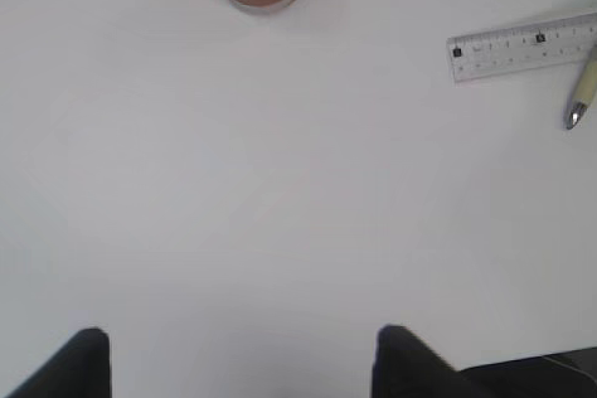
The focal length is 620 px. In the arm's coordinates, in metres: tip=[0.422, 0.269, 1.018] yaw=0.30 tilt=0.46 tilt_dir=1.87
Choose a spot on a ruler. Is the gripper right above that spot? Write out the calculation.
Ruler: pixel (558, 40)
Going straight down, the gripper lands at: (234, 299)
Error right in the image ≈ 0.199 m
Error up in the image ≈ 0.162 m
Image right, in the arm's axes = (cos(yaw), sin(yaw)) = (cos(0.30), sin(0.30)) = (0.955, 0.296)
Image up, in the arm's axes = (-sin(yaw), cos(yaw)) = (-0.296, 0.955)
Move = error right × image right + error up × image up = 0.199 × (0.955, 0.296) + 0.162 × (-0.296, 0.955) = (0.142, 0.214) m
Goal = tip + move = (0.422, 0.269) + (0.142, 0.214) = (0.564, 0.483) m
Length of the move = √(0.142² + 0.214²) = 0.257 m
Lined up (within 0.02 m)? 0.257 ≥ 0.02, so no
